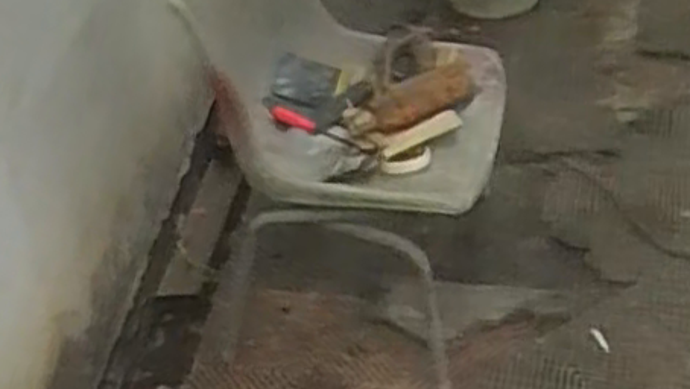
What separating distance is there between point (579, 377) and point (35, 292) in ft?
3.10

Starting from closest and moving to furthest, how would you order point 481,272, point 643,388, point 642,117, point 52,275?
point 52,275, point 643,388, point 481,272, point 642,117

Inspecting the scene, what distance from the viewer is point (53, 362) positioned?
5.137ft

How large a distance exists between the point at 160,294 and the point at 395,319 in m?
0.60

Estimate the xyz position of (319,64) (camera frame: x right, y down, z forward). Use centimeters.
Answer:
(-4.7, -24.3, 175.8)

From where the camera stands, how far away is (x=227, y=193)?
6.964 feet

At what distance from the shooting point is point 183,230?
2.19 meters

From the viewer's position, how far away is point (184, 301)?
213.4 cm

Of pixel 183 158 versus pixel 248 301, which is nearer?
pixel 248 301

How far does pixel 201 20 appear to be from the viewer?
1420mm

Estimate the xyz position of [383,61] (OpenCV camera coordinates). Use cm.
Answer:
(7.0, -24.0, 170.0)

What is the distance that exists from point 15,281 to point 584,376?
985mm

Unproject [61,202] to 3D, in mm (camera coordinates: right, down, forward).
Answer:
(-464, 14, 1544)

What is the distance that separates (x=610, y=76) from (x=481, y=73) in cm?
83.4

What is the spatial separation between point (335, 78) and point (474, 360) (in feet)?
1.91

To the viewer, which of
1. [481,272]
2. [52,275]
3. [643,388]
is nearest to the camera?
[52,275]

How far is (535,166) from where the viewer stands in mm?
2086

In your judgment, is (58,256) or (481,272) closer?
(58,256)

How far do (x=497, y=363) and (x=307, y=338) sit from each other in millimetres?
363

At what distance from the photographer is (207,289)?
2087 mm

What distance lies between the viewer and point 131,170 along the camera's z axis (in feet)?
6.08

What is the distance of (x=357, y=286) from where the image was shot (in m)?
1.90

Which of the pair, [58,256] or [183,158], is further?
[183,158]
